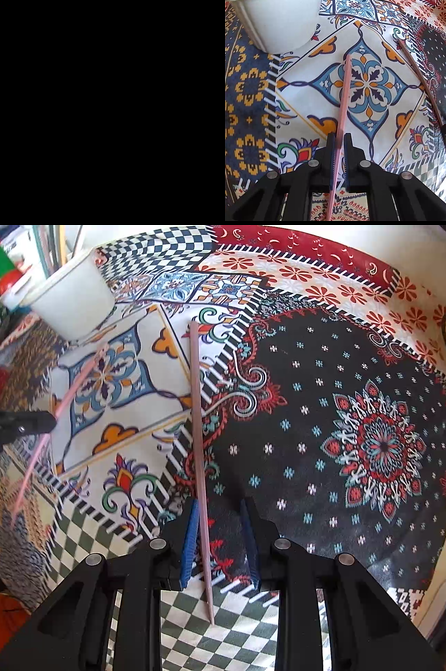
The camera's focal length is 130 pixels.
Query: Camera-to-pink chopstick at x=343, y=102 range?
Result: 13.4 cm
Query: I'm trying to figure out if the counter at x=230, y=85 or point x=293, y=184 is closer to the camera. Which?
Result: point x=293, y=184
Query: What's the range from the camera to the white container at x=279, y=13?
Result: 7.3 cm
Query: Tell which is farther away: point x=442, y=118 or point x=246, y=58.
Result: point x=442, y=118
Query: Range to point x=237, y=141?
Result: 11.1 cm
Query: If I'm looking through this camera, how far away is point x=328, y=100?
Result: 13.5 cm
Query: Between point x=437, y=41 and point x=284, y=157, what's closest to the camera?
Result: point x=284, y=157
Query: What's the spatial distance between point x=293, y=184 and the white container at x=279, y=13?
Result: 11.3 cm
